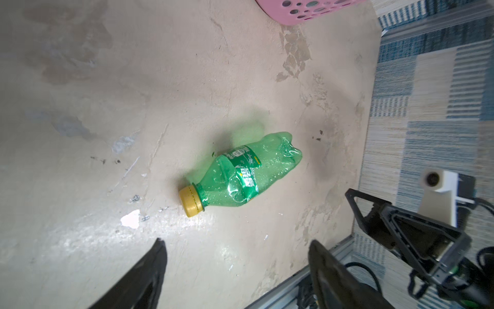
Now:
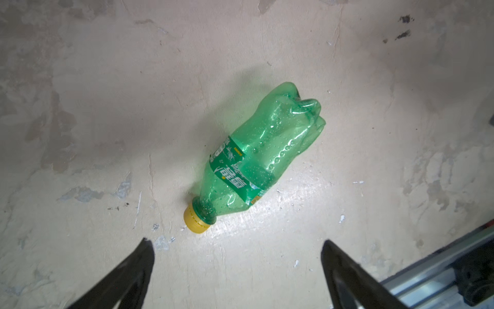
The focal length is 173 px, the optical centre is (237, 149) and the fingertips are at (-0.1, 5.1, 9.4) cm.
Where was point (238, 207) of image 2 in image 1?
[237, 202]
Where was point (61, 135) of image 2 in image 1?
[83, 45]
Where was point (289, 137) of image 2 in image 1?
[283, 166]
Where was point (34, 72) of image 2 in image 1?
out of view
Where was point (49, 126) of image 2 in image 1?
[73, 25]
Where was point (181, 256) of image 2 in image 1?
[145, 239]
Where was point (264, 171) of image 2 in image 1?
[265, 181]
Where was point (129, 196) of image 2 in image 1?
[125, 154]
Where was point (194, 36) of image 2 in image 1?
[241, 62]
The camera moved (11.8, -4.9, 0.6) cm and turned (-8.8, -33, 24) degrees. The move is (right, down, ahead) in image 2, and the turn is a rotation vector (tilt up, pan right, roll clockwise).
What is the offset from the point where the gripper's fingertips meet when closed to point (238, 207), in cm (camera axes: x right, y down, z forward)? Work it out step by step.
In image 1: (237, 202)
Lens distortion: small
Without the rotation = (237, 202) rotated by (8.8, 33, -24) degrees = (366, 153)
Shift in x = 366 - 238 = 128 px
Pixels from centre = 366 - 237 = 129 px
Depth = (focal length · move right - pixels from centre · move ahead) / shift = (173 · 11.8 - 129 · 0.6) / 128 = (2041.4 - 77.4) / 128 = 1964 / 128 = 15.3 cm
Right of the camera ≈ 0.1 cm
Down from the camera ≈ 4.8 cm
Offset = (right, down, depth) - fingertips = (0.1, 4.8, 15.3) - (-0.1, 5.1, 9.4) = (0.2, -0.3, 5.9) cm
Between the fingers? no
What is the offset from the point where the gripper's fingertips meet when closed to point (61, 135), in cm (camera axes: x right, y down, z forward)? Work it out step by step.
In image 1: (83, 45)
Lens distortion: small
Without the rotation = (83, 45) rotated by (8.8, 33, -24) degrees = (180, 83)
Shift in x = 180 - 61 = 119 px
Pixels from centre = 180 - 237 = -57 px
Depth = (focal length · move right - pixels from centre · move ahead) / shift = (173 · 11.8 - (-57) · 0.6) / 119 = (2041.4 - (-34.2)) / 119 = 2075.6 / 119 = 17.4 cm
Right of the camera = (x - centre x) · depth / focal length = (61 - 237) · 17.4 / 173 = -17.7 cm
Down from the camera = (y - centre y) · depth / focal length = (135 - 149) · 17.4 / 173 = -1.4 cm
Offset = (right, down, depth) - fingertips = (-17.7, -1.4, 17.4) - (-0.1, 5.1, 9.4) = (-17.6, -6.5, 8.0) cm
Between the fingers? no
